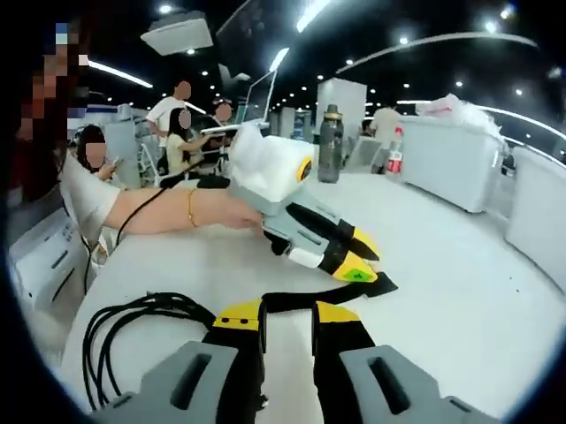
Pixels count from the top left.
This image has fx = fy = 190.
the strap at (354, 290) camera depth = 18 cm
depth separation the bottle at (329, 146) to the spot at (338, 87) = 336 cm
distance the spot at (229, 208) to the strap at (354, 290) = 17 cm
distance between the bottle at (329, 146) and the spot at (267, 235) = 43 cm
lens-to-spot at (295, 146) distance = 16 cm
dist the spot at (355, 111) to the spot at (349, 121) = 37 cm
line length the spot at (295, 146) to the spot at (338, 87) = 499 cm
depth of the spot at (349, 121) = 431 cm
